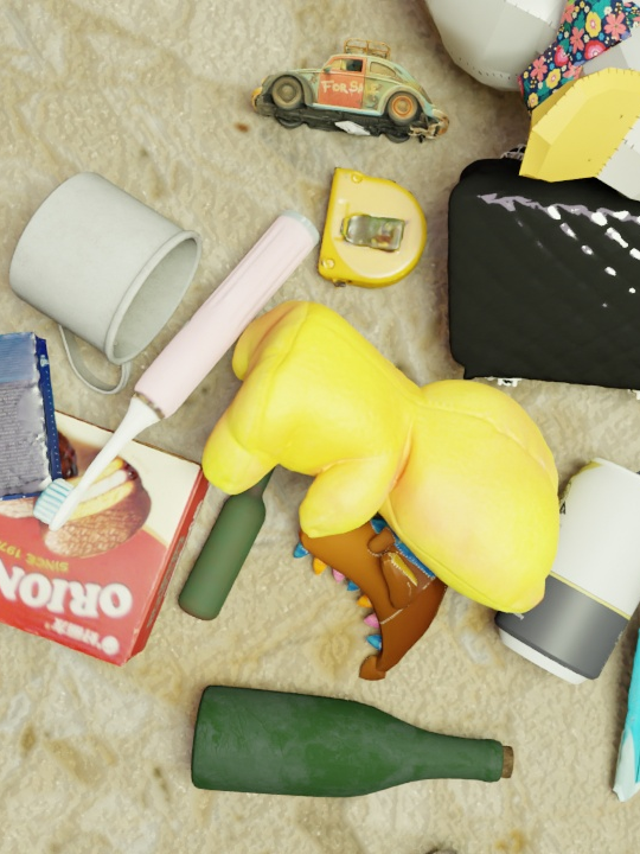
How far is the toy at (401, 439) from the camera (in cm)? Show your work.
Opposite edges: (234, 374), (558, 531)
Real size across the view ≈ 18.7 cm
Size in the image = √((558 - 234)² + (531 - 374)²) = 360 px
Focal length ≈ 1090 px
Depth = focal length · real size / size in the image = 1090 · 18.7 / 360 = 56.6 cm
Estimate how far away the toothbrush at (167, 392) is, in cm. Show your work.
Opposite edges: (308, 218), (50, 521)
Real size across the view ≈ 21.0 cm
Size in the image = √((308 - 50)² + (521 - 218)²) = 398 px
Depth = focal length · real size / size in the image = 1090 · 21.0 / 398 = 57.5 cm
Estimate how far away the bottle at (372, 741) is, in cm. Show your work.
Opposite edges: (193, 735), (512, 759)
Real size across the view ≈ 17.6 cm
Size in the image = √((512 - 193)² + (759 - 735)²) = 320 px
Depth = focal length · real size / size in the image = 1090 · 17.6 / 320 = 60.0 cm
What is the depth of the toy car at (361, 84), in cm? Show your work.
Opposite edges: (252, 92), (448, 120)
Real size across the view ≈ 11.2 cm
Size in the image = √((448 - 252)² + (120 - 92)²) = 198 px
Depth = focal length · real size / size in the image = 1090 · 11.2 / 198 = 61.7 cm
